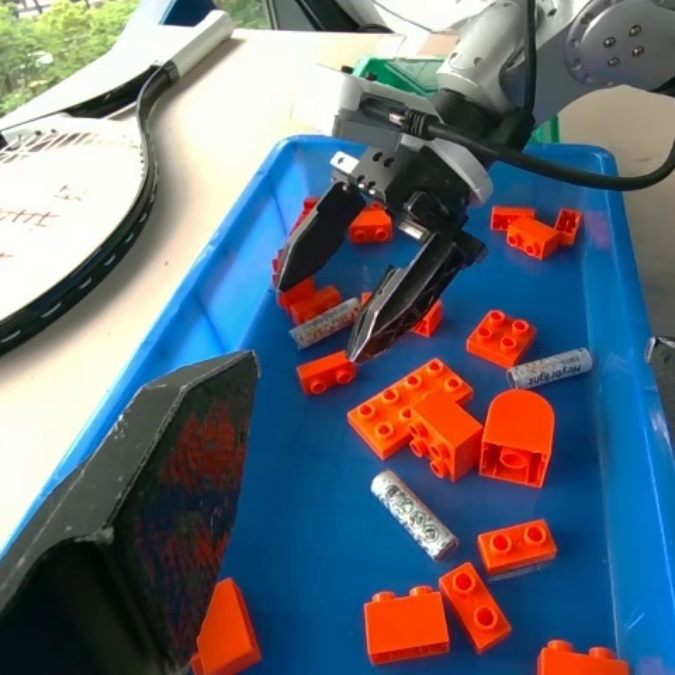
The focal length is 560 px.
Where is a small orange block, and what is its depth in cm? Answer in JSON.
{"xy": [484, 622], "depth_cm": 20.7}
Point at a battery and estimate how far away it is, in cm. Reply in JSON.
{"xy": [412, 513], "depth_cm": 23.7}
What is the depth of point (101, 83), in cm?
59.6
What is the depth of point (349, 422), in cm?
28.5
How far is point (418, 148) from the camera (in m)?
0.25
